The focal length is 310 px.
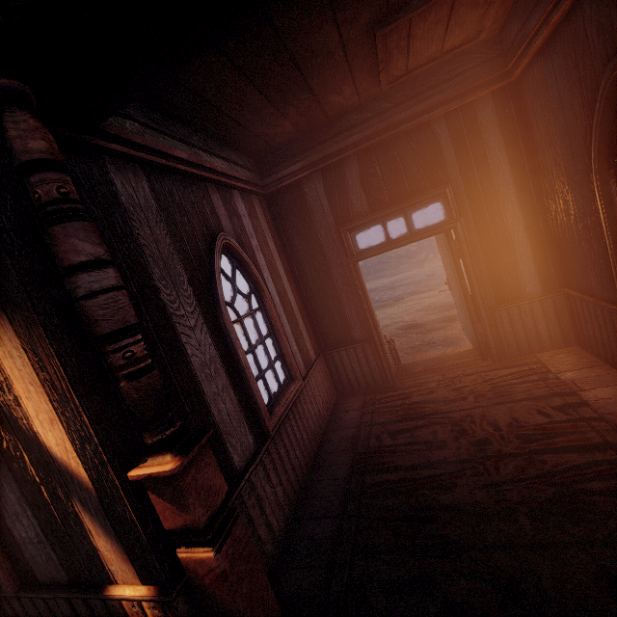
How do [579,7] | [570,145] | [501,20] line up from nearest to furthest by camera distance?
[579,7]
[570,145]
[501,20]

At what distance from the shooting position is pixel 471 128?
4.25 metres

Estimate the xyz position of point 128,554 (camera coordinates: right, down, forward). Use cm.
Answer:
(-113, 155, 194)

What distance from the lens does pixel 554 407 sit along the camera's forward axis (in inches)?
134

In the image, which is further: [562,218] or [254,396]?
[562,218]

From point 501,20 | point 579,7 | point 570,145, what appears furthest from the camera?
point 501,20

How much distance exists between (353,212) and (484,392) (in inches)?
127

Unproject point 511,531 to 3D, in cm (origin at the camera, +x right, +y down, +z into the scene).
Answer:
(152, 167, 231)

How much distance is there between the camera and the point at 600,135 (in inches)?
108

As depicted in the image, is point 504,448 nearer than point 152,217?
No

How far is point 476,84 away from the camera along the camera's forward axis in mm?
4070

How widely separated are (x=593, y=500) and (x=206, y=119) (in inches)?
197

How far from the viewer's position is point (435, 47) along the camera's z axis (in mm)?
3588

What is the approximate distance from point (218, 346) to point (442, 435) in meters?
2.75

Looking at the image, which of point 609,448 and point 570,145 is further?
point 570,145

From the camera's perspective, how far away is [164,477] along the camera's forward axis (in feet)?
5.62

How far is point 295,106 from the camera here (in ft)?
12.8

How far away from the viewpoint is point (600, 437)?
2836mm

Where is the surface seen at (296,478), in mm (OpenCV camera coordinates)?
(-139, 1963, 3559)

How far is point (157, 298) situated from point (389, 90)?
14.0 feet

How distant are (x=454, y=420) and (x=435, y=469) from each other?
0.86 meters

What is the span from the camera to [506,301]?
182 inches

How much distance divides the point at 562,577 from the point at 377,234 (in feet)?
119
